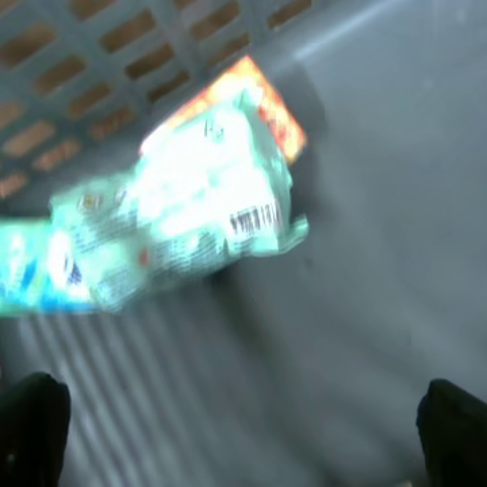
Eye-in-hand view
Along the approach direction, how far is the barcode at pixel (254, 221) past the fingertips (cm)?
12.1 cm

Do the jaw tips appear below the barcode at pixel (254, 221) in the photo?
yes

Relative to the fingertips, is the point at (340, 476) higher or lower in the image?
lower

